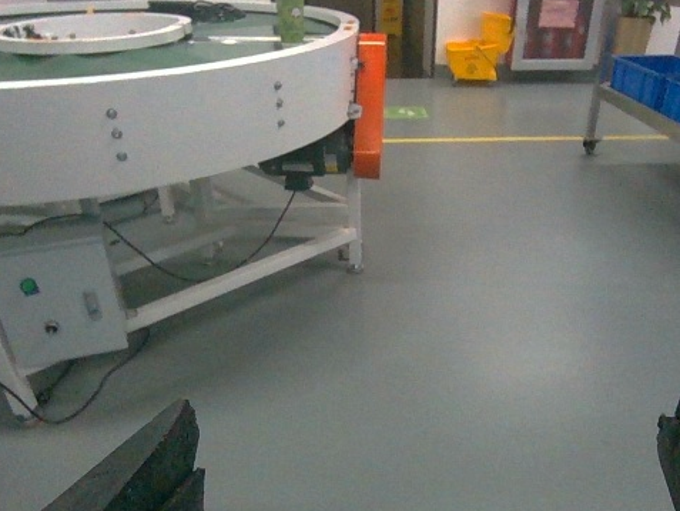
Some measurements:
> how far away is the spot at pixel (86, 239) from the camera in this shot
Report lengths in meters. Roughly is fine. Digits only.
1.40
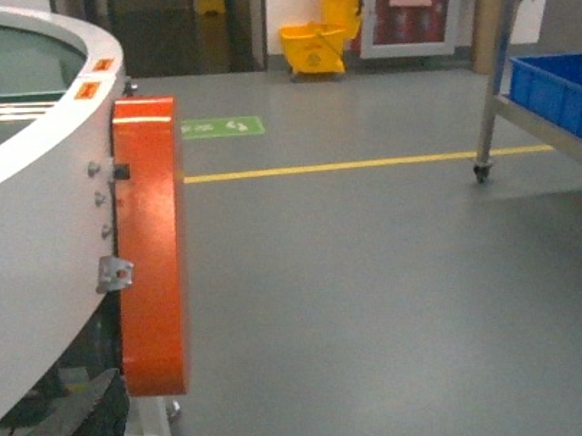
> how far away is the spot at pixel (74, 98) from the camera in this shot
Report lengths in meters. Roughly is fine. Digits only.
0.84
